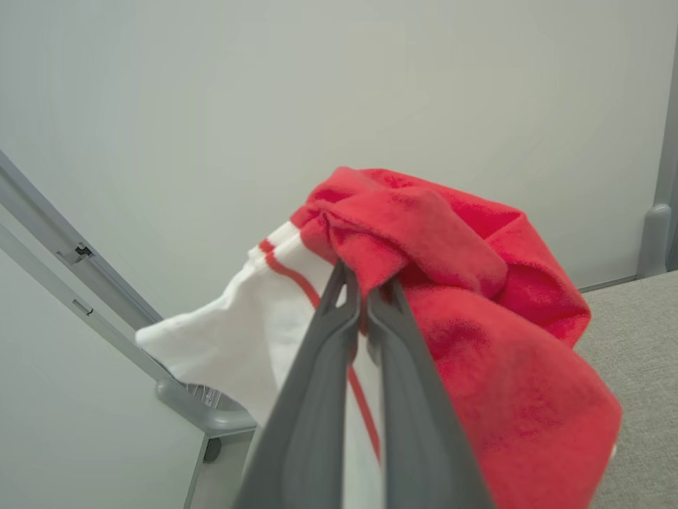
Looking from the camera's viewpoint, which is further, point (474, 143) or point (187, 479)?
point (187, 479)

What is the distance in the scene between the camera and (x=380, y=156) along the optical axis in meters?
0.505

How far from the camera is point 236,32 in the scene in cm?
41.9

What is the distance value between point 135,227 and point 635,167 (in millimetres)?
814

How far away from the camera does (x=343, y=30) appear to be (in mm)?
411

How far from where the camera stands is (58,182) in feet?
1.832

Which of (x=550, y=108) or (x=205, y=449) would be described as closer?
(x=550, y=108)

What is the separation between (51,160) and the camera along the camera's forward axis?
0.535m

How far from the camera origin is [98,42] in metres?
0.434

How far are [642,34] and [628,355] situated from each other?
0.387m

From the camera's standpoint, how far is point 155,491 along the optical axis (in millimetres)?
572

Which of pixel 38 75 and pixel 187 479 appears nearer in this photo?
pixel 38 75

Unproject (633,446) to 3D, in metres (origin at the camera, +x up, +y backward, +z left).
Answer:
(-0.137, -0.235, -0.210)

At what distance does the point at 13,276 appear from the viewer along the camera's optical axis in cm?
44.8

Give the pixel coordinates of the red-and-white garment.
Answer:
(474, 340)

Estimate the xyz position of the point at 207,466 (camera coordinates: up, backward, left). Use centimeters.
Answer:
(-44.5, -72.6, 27.4)

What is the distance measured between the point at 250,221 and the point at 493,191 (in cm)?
39.8

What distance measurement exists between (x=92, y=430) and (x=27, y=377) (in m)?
0.123
